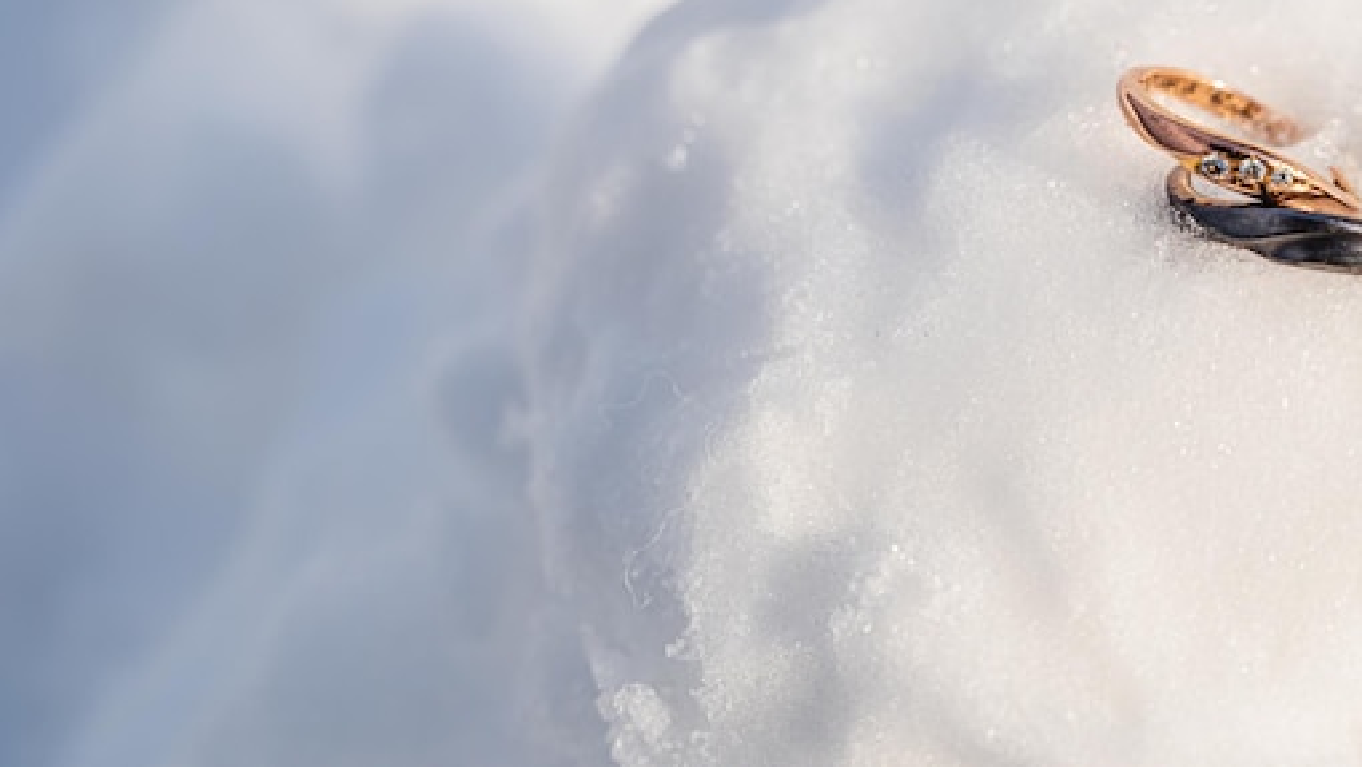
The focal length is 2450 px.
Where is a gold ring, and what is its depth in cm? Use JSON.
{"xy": [1224, 148], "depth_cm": 16.2}
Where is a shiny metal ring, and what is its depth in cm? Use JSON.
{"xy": [1317, 236], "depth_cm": 15.6}
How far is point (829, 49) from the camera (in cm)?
17.7
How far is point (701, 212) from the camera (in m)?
0.173
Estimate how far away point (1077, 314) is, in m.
0.159
